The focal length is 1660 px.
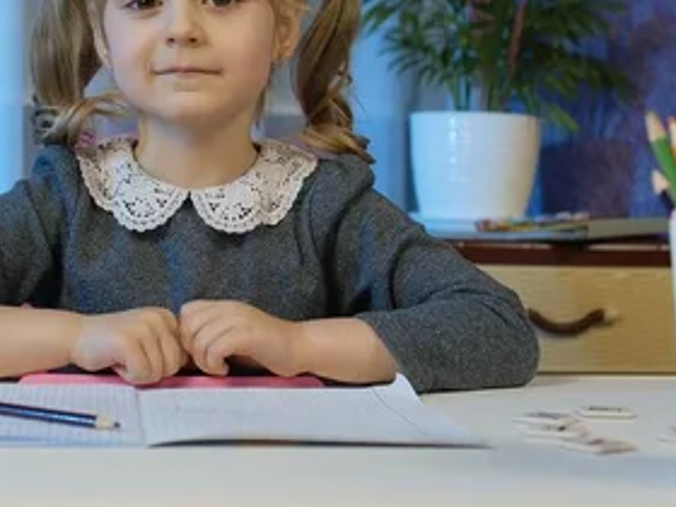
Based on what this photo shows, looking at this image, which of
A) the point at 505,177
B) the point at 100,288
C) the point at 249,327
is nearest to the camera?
the point at 249,327

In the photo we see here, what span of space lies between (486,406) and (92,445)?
1.10ft

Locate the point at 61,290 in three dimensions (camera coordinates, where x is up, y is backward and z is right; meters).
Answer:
(-0.04, -1.54, -0.26)

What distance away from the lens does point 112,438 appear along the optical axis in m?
0.90

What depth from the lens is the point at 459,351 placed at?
1.24 metres

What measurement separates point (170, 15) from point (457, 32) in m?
1.36

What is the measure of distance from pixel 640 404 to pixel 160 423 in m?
0.36

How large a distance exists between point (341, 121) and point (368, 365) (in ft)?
1.65

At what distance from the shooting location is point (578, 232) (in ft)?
7.63

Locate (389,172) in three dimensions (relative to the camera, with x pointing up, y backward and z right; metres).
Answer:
(0.14, -2.94, 0.09)

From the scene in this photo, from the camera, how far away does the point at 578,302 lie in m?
2.34

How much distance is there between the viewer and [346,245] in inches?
61.1

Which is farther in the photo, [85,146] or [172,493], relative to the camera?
[85,146]

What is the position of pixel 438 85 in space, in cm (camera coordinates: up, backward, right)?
(29, -292, 17)

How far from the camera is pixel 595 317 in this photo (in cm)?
233

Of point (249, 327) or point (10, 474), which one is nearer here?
point (10, 474)

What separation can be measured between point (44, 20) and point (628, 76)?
152 cm

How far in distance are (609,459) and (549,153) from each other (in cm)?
219

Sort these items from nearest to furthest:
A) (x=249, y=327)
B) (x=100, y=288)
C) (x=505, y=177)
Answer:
(x=249, y=327) → (x=100, y=288) → (x=505, y=177)

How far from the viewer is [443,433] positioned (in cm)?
94

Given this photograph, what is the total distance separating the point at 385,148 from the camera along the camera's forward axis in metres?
2.95

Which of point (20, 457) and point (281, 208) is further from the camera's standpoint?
point (281, 208)

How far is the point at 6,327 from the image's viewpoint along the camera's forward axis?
1221 mm
